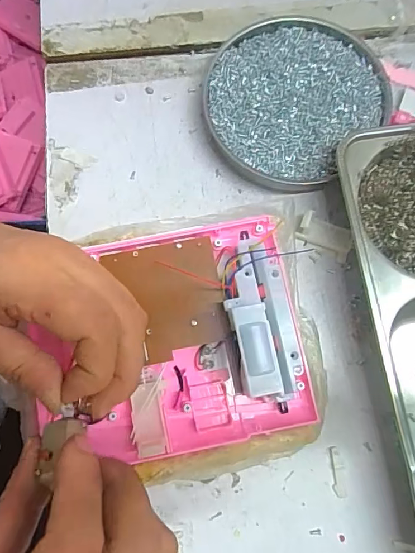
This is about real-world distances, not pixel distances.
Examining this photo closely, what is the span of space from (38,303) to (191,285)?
117 millimetres

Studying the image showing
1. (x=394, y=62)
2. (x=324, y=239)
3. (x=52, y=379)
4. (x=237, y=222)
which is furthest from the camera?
(x=394, y=62)

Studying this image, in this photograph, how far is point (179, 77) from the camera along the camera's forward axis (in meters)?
0.353

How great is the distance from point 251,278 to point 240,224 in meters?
0.040

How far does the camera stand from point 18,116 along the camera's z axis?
79.1 cm

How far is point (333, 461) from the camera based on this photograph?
0.292 metres

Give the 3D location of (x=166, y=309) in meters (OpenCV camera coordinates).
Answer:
(-0.026, 0.021, 0.271)

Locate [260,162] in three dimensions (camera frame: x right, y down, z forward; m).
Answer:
(0.038, -0.084, 0.321)

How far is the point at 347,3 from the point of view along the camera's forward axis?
0.365 meters

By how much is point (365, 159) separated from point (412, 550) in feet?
0.832

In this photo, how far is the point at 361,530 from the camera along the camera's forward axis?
28.4 centimetres

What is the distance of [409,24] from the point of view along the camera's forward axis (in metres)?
0.362

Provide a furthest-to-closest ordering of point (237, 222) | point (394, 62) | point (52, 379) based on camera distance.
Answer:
point (394, 62)
point (237, 222)
point (52, 379)

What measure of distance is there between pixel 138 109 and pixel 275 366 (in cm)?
23.1

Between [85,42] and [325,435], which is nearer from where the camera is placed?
[325,435]

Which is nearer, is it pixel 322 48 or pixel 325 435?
pixel 325 435

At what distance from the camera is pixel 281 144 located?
1.061 feet

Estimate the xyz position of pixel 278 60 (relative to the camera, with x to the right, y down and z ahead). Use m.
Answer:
(0.055, -0.166, 0.334)

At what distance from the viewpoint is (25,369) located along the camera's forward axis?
0.189 metres

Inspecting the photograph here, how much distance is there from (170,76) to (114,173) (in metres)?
0.097

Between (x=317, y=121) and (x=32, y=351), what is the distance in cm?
25.7

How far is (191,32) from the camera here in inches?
13.92

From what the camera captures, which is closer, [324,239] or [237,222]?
[237,222]
